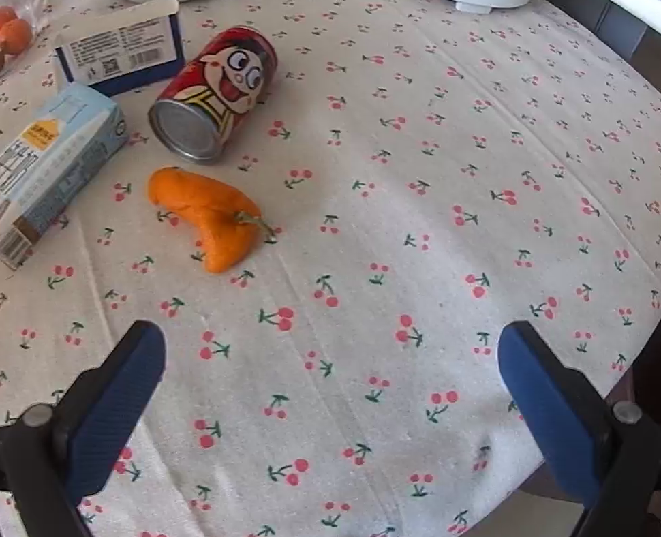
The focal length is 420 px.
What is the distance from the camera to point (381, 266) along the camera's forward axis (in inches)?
8.77

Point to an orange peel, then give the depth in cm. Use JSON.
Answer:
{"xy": [206, 219], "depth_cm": 19.6}

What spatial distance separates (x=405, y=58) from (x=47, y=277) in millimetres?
301

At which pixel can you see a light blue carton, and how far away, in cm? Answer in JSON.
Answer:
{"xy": [42, 178], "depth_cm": 19.1}

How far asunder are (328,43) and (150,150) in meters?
0.17

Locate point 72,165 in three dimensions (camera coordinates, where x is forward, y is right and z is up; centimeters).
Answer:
(20.5, -15.1, 5.5)

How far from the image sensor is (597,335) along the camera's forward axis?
20.0cm

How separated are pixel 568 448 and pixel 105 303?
0.21m

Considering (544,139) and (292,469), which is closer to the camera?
(292,469)

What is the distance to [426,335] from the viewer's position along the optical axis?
207 mm

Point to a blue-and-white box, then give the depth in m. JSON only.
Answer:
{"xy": [119, 49], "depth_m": 0.234}

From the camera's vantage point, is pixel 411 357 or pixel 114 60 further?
pixel 114 60

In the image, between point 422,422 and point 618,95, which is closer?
point 422,422

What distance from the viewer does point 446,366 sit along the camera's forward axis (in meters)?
0.20

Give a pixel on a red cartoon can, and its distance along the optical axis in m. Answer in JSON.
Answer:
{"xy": [215, 95], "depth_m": 0.212}

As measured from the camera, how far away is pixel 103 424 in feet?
0.25

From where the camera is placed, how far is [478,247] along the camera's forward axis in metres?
0.22

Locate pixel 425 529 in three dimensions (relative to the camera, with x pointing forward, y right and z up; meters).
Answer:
(0.172, 0.045, -0.129)

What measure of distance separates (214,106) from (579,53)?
38.4 centimetres

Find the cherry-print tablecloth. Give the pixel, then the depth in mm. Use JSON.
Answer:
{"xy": [415, 191], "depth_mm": 238}

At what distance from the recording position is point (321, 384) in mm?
195

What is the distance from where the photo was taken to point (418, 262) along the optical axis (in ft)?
0.73
